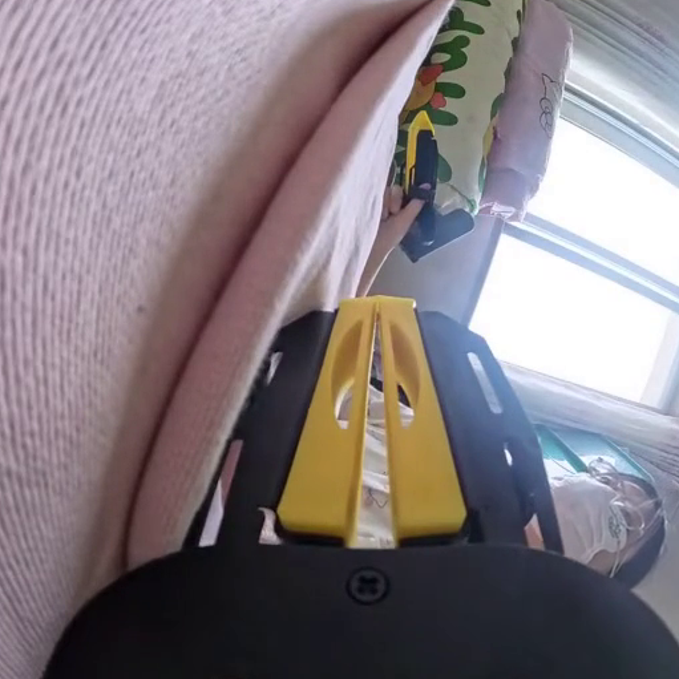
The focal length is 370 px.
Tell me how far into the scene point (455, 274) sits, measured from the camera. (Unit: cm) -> Its depth is about 151.6 centimetres.
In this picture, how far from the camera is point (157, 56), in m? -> Roughly 0.060 metres from the viewpoint.
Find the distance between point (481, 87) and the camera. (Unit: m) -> 0.772 metres, roughly.
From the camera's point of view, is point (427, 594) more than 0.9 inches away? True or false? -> True.
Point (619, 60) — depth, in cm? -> It's about 115.3 centimetres away.
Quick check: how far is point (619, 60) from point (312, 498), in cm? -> approx 222.0 centimetres
